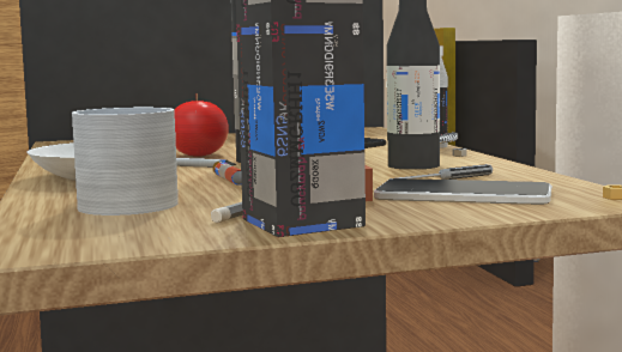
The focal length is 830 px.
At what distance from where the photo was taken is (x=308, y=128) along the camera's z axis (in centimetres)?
60.6

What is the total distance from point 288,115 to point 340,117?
42mm

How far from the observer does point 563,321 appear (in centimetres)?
153.9

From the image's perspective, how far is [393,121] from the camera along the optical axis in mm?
927

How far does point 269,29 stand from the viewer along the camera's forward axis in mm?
589

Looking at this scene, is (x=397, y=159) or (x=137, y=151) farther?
(x=397, y=159)

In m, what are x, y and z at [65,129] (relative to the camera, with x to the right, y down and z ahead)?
(-0.375, -0.071, 1.318)

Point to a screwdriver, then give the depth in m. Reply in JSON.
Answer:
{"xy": [459, 173], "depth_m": 0.849}

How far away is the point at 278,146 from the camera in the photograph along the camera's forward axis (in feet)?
1.96

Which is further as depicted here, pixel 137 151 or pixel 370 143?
pixel 370 143

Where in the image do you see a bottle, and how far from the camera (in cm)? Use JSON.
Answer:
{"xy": [412, 77], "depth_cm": 90.7}

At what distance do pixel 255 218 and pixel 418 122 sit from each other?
1.070ft

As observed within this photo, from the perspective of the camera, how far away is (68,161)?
854 millimetres

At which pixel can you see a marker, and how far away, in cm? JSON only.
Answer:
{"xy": [228, 173], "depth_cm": 85.5}

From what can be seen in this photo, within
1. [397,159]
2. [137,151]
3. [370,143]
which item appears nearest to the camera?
[137,151]

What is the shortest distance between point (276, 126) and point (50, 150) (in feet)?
1.45

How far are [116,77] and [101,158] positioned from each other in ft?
2.14

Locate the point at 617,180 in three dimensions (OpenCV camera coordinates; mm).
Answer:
(508, 8, 1342)

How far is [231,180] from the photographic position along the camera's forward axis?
0.84 m

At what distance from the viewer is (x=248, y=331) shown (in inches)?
56.60
